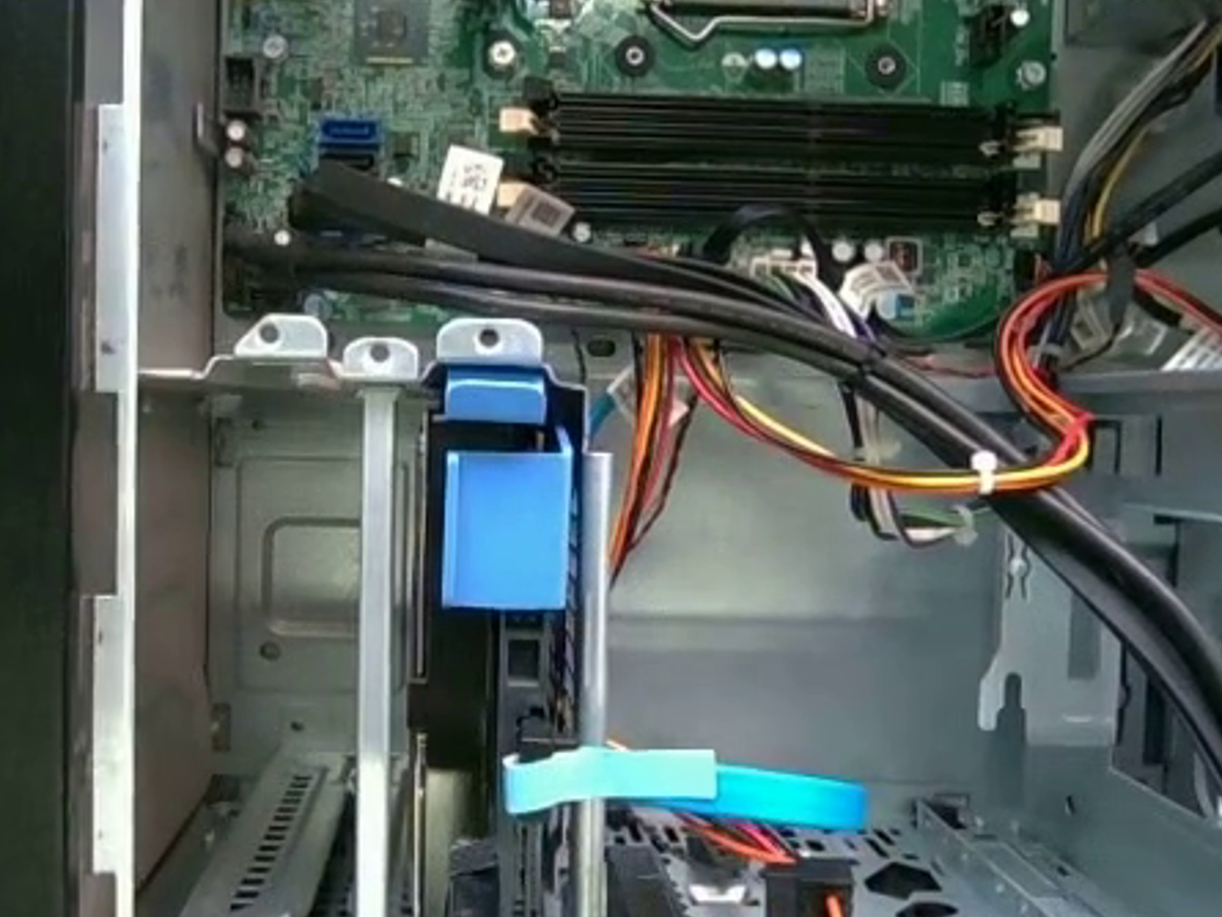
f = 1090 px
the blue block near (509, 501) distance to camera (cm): 18
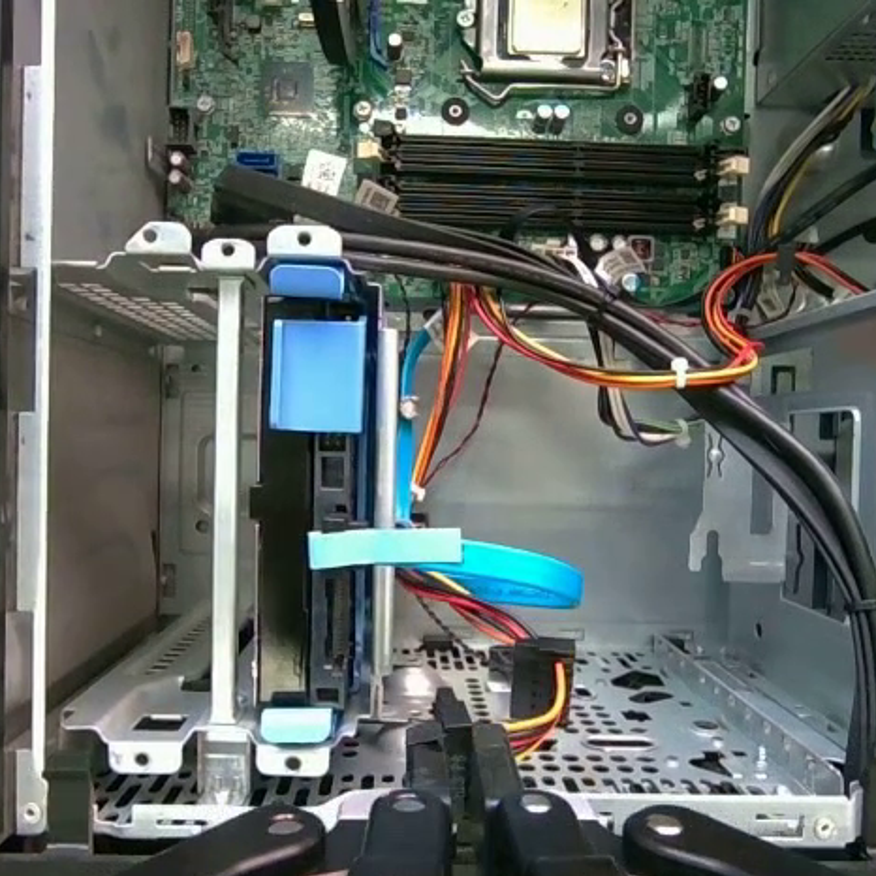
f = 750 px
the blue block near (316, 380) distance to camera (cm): 17
